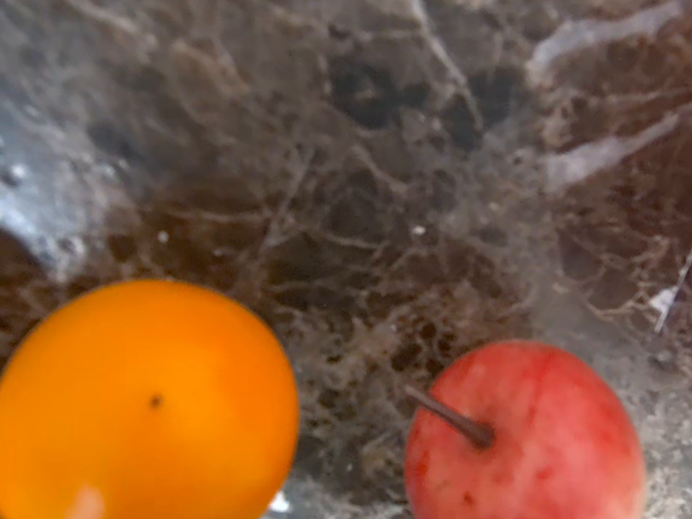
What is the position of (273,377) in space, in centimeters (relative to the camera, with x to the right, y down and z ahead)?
(-0.8, 1.3, 6.8)

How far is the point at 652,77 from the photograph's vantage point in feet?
0.271

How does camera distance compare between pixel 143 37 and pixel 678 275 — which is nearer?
pixel 143 37

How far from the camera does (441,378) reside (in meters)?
0.088

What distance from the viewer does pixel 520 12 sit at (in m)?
0.075

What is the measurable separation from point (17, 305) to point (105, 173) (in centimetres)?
2.1

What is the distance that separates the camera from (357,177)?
0.264 ft

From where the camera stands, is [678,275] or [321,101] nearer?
[321,101]

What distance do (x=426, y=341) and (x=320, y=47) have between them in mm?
47

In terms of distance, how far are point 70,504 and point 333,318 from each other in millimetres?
42

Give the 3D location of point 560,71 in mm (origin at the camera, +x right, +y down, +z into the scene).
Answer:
(31, -25, 79)

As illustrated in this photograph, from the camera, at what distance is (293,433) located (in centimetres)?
7.2

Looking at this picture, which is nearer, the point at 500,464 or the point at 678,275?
the point at 500,464

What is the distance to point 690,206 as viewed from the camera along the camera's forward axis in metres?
0.094

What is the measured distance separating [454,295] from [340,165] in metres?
0.028

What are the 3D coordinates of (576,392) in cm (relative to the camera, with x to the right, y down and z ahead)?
(3.2, 1.7, 7.6)

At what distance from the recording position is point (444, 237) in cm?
8.7

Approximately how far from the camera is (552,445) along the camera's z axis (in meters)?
0.072

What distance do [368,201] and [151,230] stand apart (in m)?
0.029

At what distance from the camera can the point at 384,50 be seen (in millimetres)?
74

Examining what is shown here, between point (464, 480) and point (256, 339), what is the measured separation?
33 millimetres
